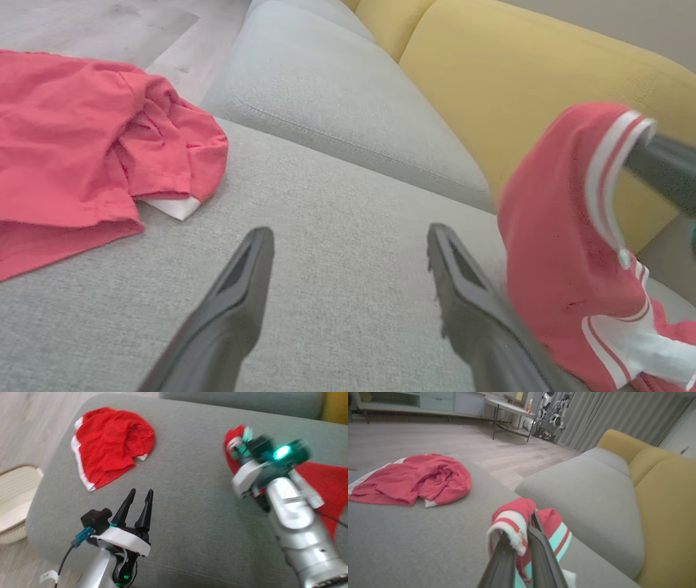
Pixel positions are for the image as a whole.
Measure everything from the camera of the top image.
Operator: How far from the camera would you say the spot at (x=455, y=308) is?
Robot: 8.2 cm
Operator: I'd like the distance from the camera to the spot at (x=59, y=283).
Robot: 19.8 cm
Operator: Looking at this photo, what's the depth of the spot at (x=184, y=264)?
Robot: 23.9 cm
Operator: Which sits further from the lens, the spot at (x=212, y=4) or the spot at (x=67, y=141)?
Robot: The spot at (x=212, y=4)
Operator: Please tell me the depth of the spot at (x=219, y=29) as seen from the camera.
Robot: 215.7 cm
Operator: If I'm looking through this camera, how far away is the spot at (x=598, y=289)?
Robot: 26.5 cm
Operator: What is the true 3D distance from the spot at (x=59, y=283) to the spot at (x=598, y=289)?
Robot: 32.8 cm
